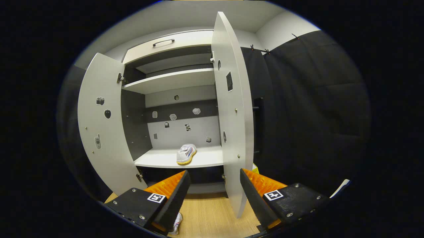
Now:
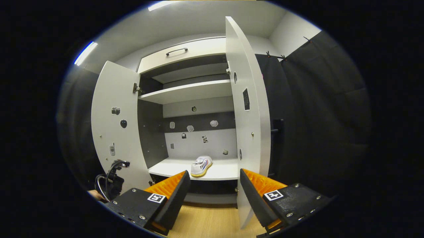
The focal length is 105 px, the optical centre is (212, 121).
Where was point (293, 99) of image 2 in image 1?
[274, 90]
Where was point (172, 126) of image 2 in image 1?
[155, 115]
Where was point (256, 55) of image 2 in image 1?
[241, 47]
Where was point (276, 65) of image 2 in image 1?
[259, 58]
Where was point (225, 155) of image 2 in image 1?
[208, 143]
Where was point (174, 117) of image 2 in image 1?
[156, 106]
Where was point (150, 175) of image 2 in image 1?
[137, 167]
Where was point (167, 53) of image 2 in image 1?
[154, 44]
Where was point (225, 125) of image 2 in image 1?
[207, 112]
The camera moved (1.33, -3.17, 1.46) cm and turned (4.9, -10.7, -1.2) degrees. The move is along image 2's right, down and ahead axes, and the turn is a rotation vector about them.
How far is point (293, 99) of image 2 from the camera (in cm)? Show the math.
In image 1: (274, 90)
Lens distortion: too large to triangulate
Depth ~ 78.8 cm
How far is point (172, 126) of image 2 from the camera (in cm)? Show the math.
In image 1: (155, 115)
Lens distortion: too large to triangulate
Depth ~ 76.7 cm
